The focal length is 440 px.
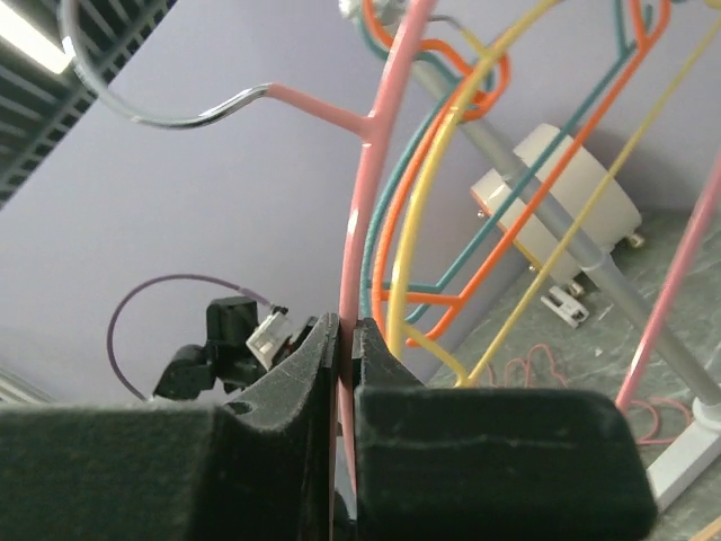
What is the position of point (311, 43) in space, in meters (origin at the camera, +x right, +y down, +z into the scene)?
(-0.111, -0.433, 0.851)

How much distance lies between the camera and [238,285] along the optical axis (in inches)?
35.55

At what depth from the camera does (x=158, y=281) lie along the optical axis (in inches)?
33.82

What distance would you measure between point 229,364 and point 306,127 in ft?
1.606

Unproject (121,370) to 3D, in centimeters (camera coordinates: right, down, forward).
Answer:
(-50.3, 20.9, 89.2)

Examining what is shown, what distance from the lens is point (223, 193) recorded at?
2.844 ft

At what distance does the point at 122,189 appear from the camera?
83.3 cm

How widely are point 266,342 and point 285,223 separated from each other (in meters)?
0.392

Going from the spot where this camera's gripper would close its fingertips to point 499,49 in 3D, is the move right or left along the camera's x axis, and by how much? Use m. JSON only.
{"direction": "right", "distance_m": 0.081}

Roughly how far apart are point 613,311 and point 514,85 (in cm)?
41.9

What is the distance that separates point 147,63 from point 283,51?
0.250 metres

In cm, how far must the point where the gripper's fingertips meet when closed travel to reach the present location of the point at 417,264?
82.3

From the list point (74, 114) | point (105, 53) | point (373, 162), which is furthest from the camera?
point (74, 114)

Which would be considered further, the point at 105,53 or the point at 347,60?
the point at 105,53

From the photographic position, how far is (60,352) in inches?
34.04

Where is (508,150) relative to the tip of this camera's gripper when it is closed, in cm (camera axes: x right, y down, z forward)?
(11.7, -11.2, 21.0)

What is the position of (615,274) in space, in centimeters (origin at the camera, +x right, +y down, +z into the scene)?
(22.2, 0.6, 39.5)

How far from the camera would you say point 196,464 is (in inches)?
1.20

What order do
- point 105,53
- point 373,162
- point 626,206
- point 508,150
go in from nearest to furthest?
point 373,162 < point 508,150 < point 626,206 < point 105,53

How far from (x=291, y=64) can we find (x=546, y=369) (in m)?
0.724

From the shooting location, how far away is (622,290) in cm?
39.9

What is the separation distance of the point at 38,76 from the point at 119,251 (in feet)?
8.859

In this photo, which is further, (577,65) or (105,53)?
(105,53)

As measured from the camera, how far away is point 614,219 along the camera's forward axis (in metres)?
0.691

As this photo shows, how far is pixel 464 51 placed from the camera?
0.787 metres

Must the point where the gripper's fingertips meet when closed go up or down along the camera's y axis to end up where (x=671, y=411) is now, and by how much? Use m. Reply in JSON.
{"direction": "down", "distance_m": 0.155}
